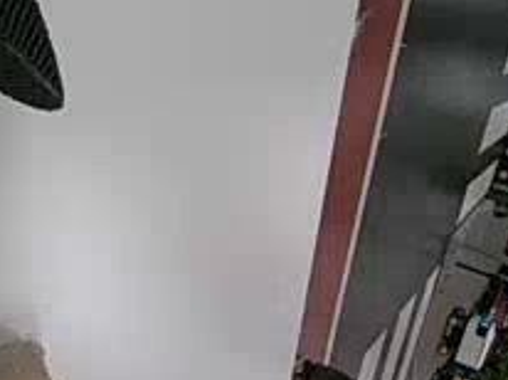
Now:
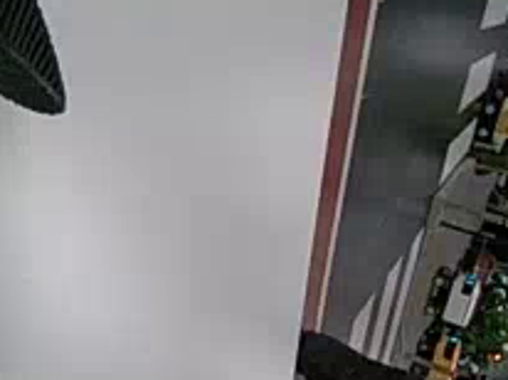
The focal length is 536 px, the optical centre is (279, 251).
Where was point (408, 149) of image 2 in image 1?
[427, 186]
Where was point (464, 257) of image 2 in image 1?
[481, 299]
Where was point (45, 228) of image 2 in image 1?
[63, 263]
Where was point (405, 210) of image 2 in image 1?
[421, 249]
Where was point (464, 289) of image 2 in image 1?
[479, 331]
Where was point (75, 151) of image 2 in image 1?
[92, 202]
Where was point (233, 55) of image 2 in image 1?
[233, 120]
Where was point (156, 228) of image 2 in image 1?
[158, 265]
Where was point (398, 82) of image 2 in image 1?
[417, 123]
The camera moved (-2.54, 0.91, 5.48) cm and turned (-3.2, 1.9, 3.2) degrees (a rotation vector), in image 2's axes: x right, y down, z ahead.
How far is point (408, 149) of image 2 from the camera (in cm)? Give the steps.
Match in image 1: (427, 186)
Lens distortion: small
Corrected for the turn = (427, 186) rotated by (3.2, -1.9, -3.2) degrees = (405, 148)
Parallax in x = 405 - 408 = -3 px, too small to triangulate
Estimated depth: about 450.9 cm
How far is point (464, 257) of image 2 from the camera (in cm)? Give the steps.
Match in image 1: (481, 299)
Lens distortion: small
Corrected for the turn = (481, 299) rotated by (3.2, -1.9, -3.2) degrees = (462, 258)
Parallax in x = 462 - 464 = -2 px, too small to triangulate
Estimated depth: about 863.1 cm
